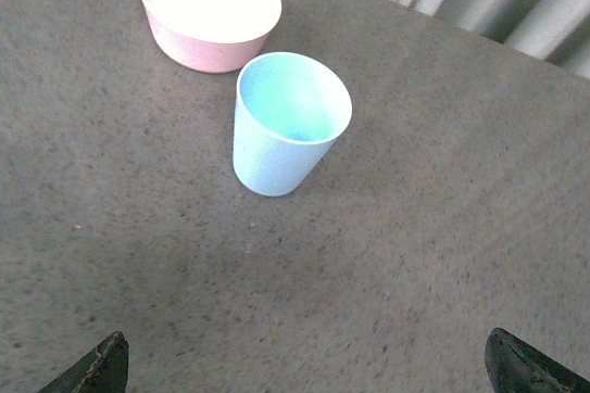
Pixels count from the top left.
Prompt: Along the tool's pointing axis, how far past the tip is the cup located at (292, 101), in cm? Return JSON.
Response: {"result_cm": 25.5}

